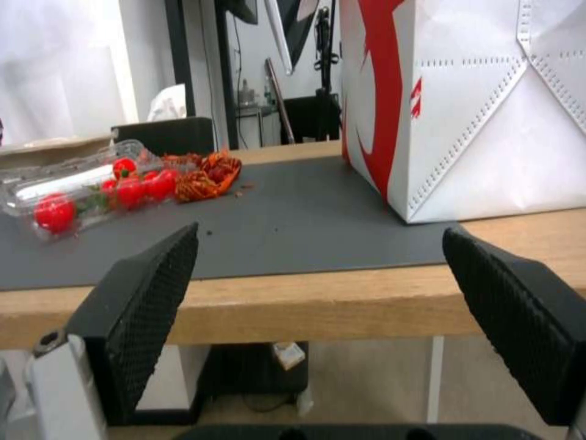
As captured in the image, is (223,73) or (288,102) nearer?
(223,73)

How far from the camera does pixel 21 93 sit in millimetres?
853

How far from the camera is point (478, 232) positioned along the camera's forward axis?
0.755 ft

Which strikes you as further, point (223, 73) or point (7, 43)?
point (223, 73)

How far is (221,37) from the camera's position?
1.340 meters

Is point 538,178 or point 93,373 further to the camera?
point 538,178

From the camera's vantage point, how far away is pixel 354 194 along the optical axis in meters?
0.344

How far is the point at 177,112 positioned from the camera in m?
0.771

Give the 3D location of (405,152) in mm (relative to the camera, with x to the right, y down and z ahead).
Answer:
(92, -42, 245)

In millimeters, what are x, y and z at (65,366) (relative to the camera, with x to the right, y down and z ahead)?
(-50, 24, 63)

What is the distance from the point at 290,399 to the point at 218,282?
1.087 metres

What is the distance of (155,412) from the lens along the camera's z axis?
1.112 metres

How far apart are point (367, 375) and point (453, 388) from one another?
0.322 m

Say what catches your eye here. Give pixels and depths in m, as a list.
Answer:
- bag (476, 110): 0.234 m

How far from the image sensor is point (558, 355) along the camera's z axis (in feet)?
0.225

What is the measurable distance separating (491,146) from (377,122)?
9.9 cm

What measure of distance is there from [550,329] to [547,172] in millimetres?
232

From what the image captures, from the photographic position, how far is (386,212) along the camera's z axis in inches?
11.05
